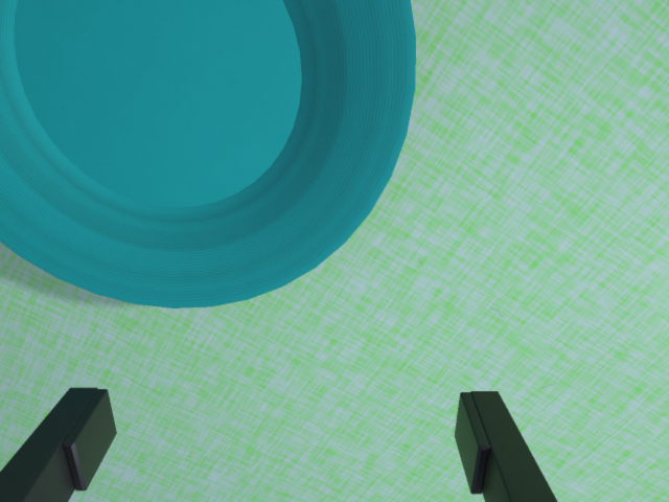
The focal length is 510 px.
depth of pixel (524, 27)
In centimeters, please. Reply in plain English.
The camera depth at pixel (524, 27) is 17.5 cm.

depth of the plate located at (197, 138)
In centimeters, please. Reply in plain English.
The camera depth at the plate located at (197, 138) is 18.8 cm.

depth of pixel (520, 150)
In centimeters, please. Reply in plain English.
The camera depth at pixel (520, 150) is 19.3 cm.

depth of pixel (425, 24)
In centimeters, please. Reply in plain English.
The camera depth at pixel (425, 24) is 17.5 cm.

